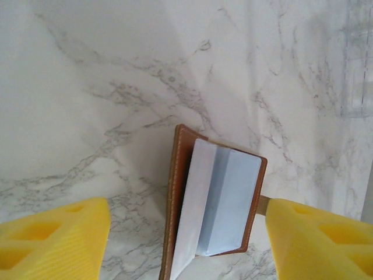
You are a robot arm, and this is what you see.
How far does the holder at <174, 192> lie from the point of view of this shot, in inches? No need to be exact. ~5 in
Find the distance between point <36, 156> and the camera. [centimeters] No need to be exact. ~12 cm
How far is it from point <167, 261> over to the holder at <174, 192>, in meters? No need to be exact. ~0.04 m
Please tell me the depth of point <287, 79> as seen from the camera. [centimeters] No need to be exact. ~27 cm
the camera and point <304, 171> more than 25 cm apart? Yes
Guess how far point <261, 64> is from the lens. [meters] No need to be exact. ~0.24 m
